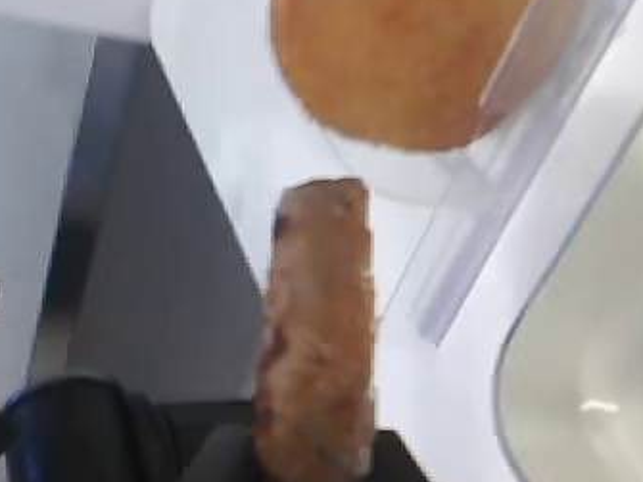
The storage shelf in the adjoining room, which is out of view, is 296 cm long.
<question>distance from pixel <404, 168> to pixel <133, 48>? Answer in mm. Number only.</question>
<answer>511</answer>
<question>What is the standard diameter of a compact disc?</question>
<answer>120 mm</answer>
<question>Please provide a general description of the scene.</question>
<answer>A long brown item stands out near the centre, close to dark gripper parts at the bottom edge. Behind it, a rounded item rests on a pale surface beside a clear plastic strip. A pale, smooth-edged area is partly visible on the right, and a grey surface lies on the left.</answer>
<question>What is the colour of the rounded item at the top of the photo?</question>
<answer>The rounded item is golden brown.</answer>
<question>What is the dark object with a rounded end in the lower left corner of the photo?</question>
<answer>Probably part of the gripper</answer>
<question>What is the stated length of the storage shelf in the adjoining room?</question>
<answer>296 cm</answer>
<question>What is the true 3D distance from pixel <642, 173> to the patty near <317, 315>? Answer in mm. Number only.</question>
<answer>173</answer>
